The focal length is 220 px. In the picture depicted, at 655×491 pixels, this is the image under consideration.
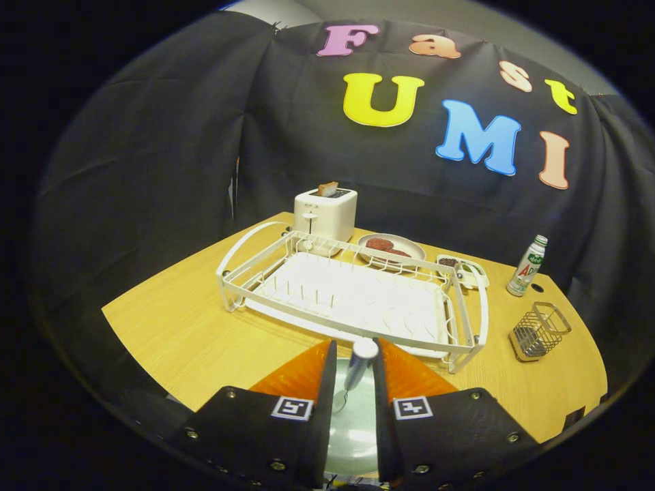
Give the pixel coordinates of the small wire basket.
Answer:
(540,332)

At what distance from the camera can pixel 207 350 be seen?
268 mm

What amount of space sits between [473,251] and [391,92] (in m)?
0.865

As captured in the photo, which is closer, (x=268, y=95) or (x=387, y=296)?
(x=387, y=296)

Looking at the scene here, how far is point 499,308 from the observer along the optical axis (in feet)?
1.344

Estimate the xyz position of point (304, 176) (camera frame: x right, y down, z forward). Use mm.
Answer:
(-103, -332, 907)

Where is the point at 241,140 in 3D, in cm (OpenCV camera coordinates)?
(-42.7, -56.8, 90.4)

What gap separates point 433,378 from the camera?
8.0 cm

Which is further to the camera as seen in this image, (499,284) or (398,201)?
(398,201)

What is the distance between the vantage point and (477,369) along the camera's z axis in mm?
243

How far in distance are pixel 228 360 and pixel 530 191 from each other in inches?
45.82

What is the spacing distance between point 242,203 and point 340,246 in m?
0.713

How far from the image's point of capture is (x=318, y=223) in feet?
1.741

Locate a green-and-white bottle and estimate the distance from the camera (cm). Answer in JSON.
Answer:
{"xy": [527, 266], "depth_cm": 42.3}

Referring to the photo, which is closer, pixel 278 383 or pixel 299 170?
pixel 278 383

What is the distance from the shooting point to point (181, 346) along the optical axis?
26.4cm

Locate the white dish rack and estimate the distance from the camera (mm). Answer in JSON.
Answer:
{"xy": [238, 290], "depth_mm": 340}

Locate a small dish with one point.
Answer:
(471, 266)

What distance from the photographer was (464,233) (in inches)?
31.73

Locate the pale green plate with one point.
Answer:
(355, 425)

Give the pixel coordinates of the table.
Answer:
(169, 327)

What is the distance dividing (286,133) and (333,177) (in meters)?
0.320

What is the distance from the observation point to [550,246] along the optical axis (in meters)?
0.656
